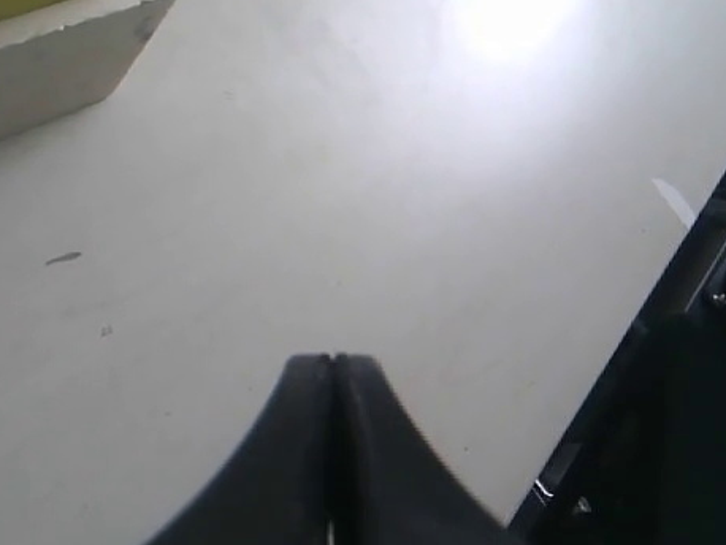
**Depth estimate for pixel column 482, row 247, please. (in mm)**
432 mm

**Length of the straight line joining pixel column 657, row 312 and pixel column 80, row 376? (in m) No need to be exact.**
0.35 m

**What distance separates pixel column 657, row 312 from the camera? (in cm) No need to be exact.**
50 cm

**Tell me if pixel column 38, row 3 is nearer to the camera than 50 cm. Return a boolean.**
true

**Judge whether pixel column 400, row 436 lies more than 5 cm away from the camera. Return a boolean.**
true

